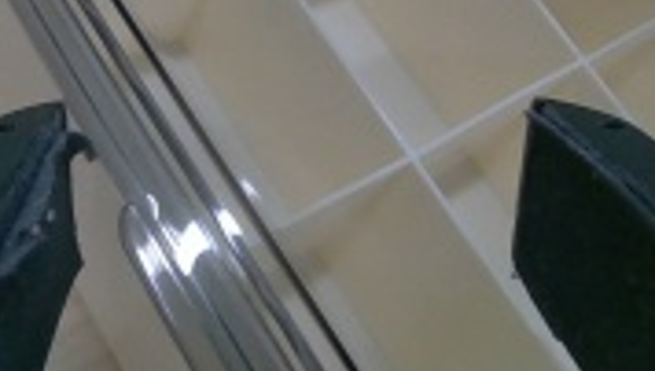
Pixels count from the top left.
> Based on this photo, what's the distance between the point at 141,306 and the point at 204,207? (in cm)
5 cm
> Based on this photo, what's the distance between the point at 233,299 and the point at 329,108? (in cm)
8 cm
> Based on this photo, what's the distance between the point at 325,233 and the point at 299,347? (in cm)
8 cm
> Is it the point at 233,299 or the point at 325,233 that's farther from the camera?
the point at 325,233
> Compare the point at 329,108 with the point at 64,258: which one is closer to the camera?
the point at 64,258
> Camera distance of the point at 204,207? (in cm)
9 cm
